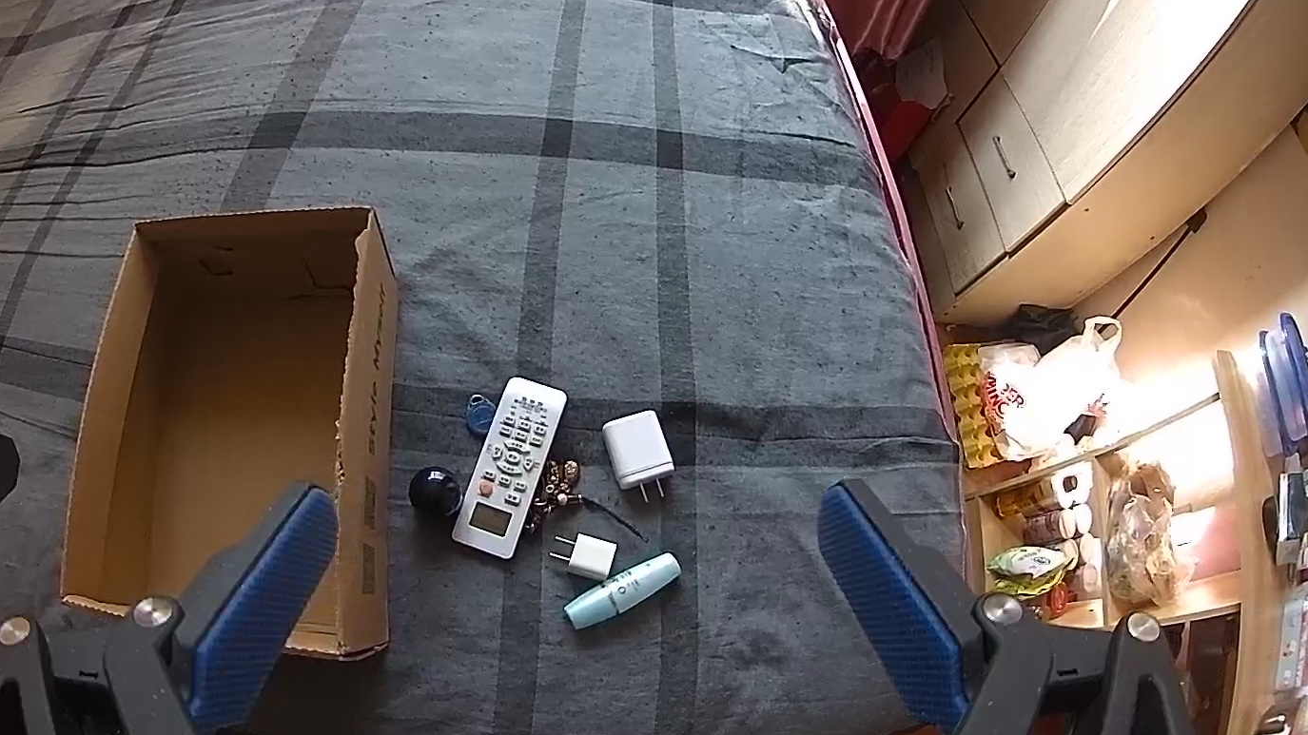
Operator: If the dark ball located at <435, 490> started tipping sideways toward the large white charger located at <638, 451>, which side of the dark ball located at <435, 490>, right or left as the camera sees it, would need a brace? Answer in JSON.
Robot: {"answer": "right"}
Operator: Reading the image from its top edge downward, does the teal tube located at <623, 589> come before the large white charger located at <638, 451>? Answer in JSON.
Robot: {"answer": "no"}
